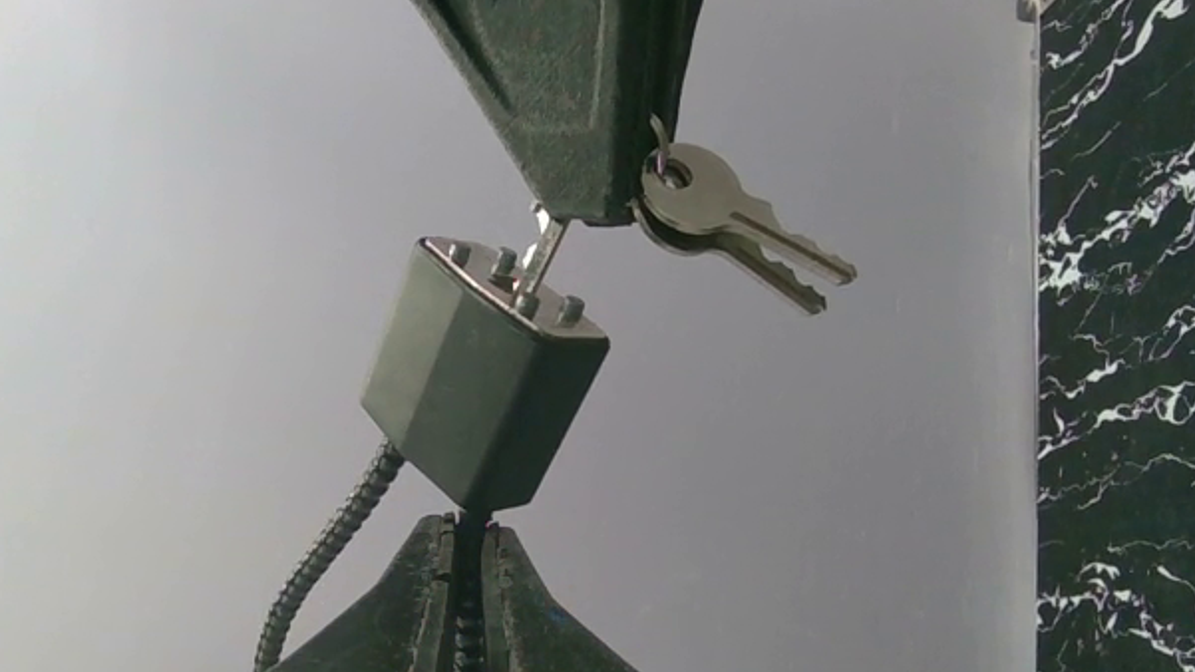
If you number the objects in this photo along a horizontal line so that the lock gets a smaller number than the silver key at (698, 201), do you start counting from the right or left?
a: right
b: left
b
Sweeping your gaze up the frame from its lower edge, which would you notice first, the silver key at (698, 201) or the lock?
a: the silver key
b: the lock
b
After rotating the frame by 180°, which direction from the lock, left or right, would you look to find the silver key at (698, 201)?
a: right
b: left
b
